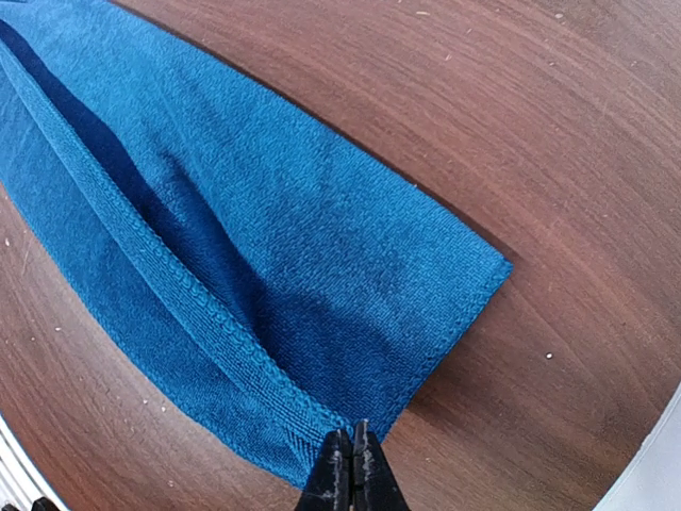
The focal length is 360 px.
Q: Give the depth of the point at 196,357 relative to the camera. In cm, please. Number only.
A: 15.0
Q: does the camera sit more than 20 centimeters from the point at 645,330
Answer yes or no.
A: no
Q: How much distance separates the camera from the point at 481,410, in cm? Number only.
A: 13.6
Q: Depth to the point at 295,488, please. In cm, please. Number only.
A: 14.1
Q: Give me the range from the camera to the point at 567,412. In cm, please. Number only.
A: 13.1
